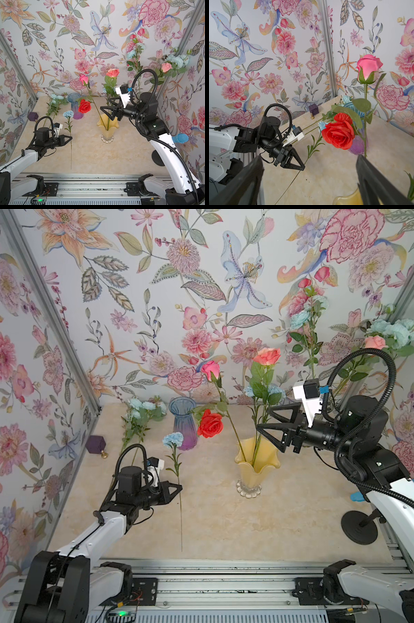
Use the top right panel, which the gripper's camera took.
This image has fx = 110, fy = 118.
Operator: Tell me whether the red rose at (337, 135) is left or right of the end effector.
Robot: Right, I think.
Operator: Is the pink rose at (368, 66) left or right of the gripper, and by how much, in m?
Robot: 0.13 m right.
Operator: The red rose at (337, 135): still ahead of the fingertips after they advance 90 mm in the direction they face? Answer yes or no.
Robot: yes
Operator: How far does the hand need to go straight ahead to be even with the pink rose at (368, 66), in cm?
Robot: Roughly 19 cm.
